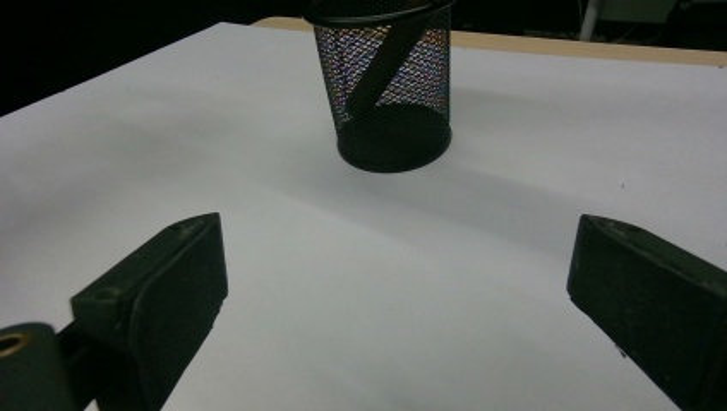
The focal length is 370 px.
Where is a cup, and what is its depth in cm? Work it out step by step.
Location: (388, 84)
Opposite edges: (326, 86), (448, 86)
Size in the image = 448 - 326 = 122 px
Physical size ≈ 7.4 cm
Distance = focal length × physical size / size in the image = 370 × 7.4 / 122 = 22.4 cm
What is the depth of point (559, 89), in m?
0.292
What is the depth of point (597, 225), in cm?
8.2
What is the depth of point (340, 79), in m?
0.214
